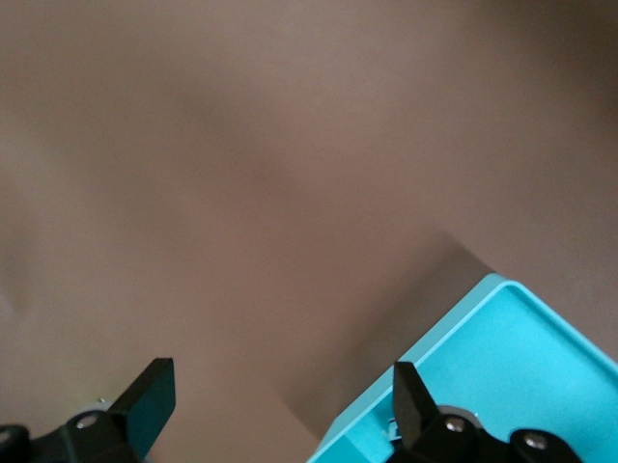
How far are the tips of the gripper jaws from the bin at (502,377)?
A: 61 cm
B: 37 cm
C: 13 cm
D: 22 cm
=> B
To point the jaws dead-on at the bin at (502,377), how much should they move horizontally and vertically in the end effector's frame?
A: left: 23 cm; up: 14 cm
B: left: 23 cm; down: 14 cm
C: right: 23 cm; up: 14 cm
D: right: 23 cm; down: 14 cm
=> D
